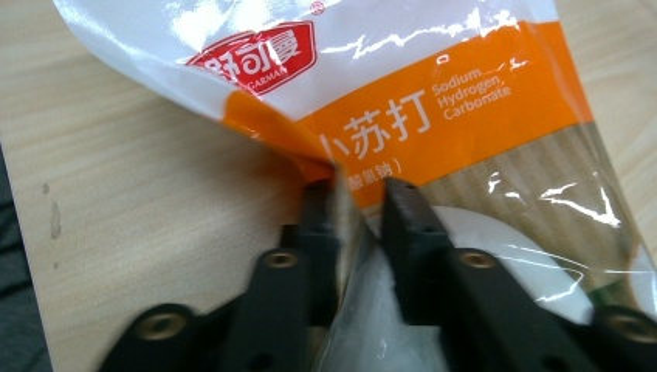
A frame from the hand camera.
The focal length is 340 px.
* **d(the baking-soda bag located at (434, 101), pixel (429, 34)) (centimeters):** 2.2
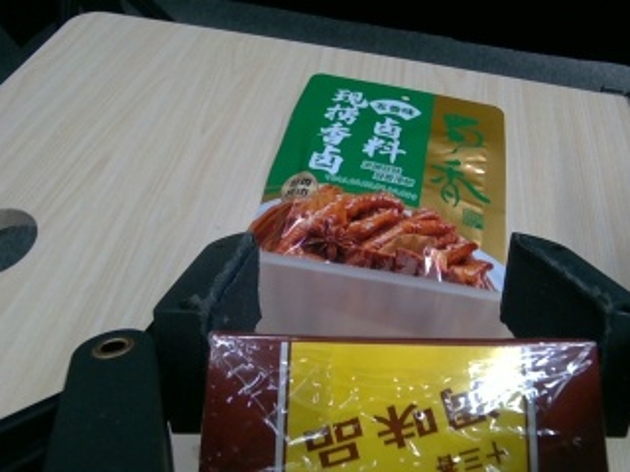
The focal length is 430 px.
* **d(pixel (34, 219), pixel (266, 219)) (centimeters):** 14.5
